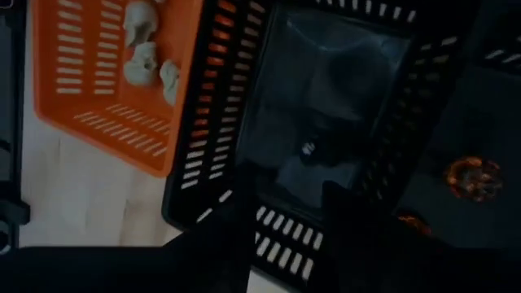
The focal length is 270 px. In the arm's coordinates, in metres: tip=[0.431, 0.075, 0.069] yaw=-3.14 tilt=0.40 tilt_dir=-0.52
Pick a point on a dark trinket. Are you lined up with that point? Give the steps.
Dark trinket: pixel (313, 142)
Going straight down, the gripper lands at: (315, 160)
Error right in the image ≈ -0.001 m
Error up in the image ≈ 0.012 m
Image right, in the arm's axes = (cos(yaw), sin(yaw)) = (cos(-3.14), sin(-3.14)) = (-1.000, -0.002)
Image up, in the arm's axes = (-sin(yaw), cos(yaw)) = (0.002, -1.000)
Move = error right × image right + error up × image up = -0.001 × (-1.000, -0.002) + 0.012 × (0.002, -1.000) = (0.001, -0.012) m
New position = tip + move = (0.431, 0.075) + (0.001, -0.012) = (0.432, 0.063) m
Length of the move = √(0.001² + (-0.012)²) = 0.012 m
Lined up (within 0.02 m)? 0.012 < 0.02, so yes
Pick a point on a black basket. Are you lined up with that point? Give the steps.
Black basket: pixel (326, 114)
Going straight down, the gripper lands at: (315, 160)
Error right in the image ≈ 0.006 m
Error up in the image ≈ 0.030 m
Image right, in the arm's axes = (cos(yaw), sin(yaw)) = (cos(-3.14), sin(-3.14)) = (-1.000, -0.002)
Image up, in the arm's axes = (-sin(yaw), cos(yaw)) = (0.002, -1.000)
Move = error right × image right + error up × image up = 0.006 × (-1.000, -0.002) + 0.030 × (0.002, -1.000) = (-0.006, -0.030) m
New position = tip + move = (0.431, 0.075) + (-0.006, -0.030) = (0.425, 0.045) m
Length of the move = √((-0.006)² + (-0.030)²) = 0.031 m
Lined up (within 0.02 m)? 0.031 ≥ 0.02, so no
